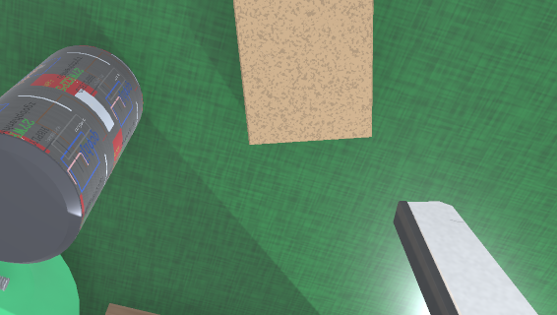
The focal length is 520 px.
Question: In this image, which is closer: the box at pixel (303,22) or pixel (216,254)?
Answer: the box at pixel (303,22)

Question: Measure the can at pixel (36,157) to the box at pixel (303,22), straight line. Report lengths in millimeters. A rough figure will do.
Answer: 142 millimeters

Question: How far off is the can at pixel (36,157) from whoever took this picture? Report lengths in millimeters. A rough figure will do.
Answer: 199 millimeters

